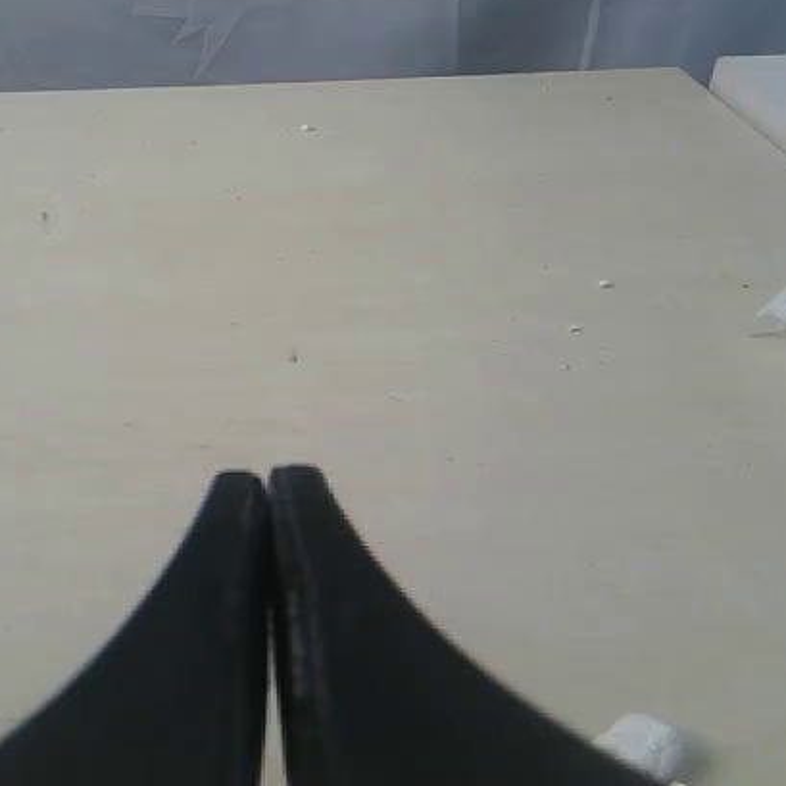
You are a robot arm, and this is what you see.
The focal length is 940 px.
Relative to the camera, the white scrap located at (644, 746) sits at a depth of 262 millimeters.
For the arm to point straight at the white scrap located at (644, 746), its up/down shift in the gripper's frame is 136 millimeters down.
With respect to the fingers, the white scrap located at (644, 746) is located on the right.
